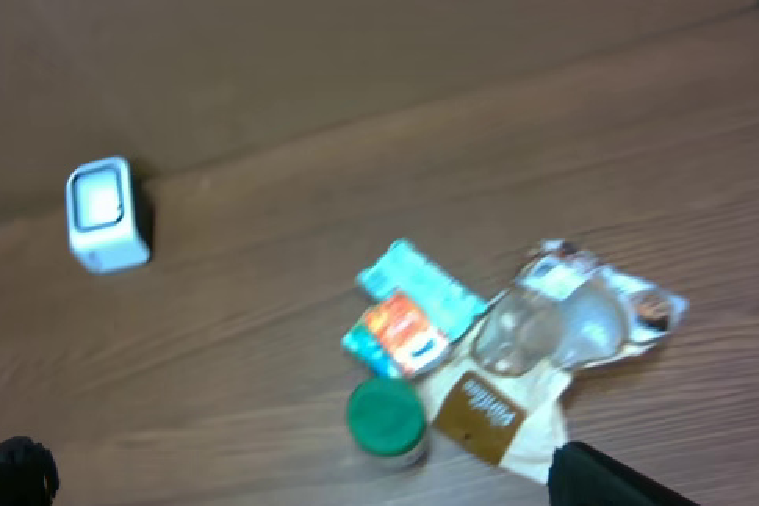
Is 200 millimetres more than the distance from the fingertips to the round green cap?
no
